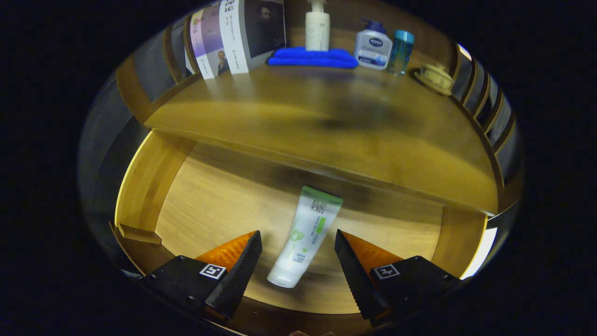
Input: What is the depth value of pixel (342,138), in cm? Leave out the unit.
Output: 10.0
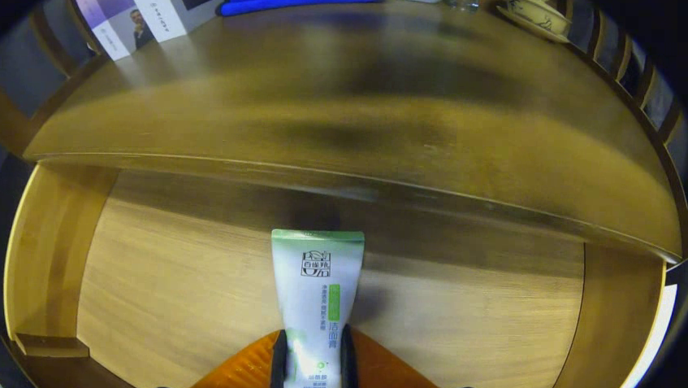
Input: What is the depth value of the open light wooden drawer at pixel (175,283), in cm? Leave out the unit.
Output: 16.7
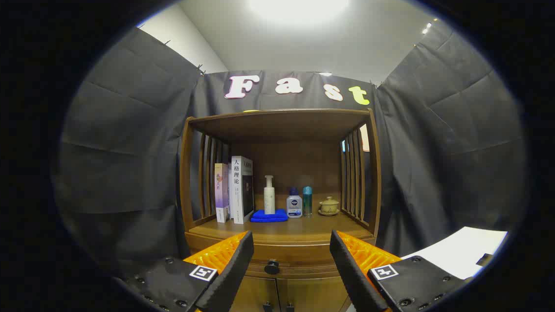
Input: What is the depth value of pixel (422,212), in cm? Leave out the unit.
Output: 61.5
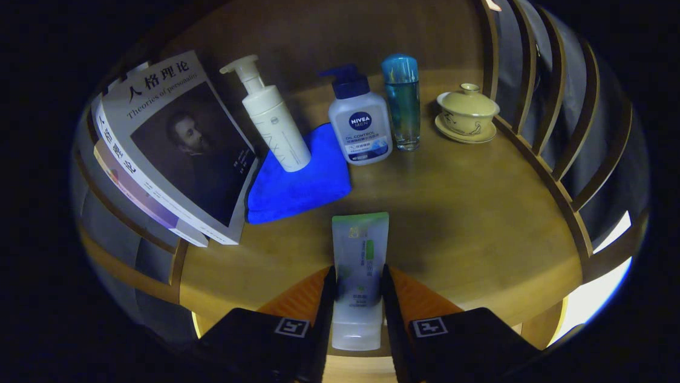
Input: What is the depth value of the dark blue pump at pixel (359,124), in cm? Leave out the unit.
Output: 19.8
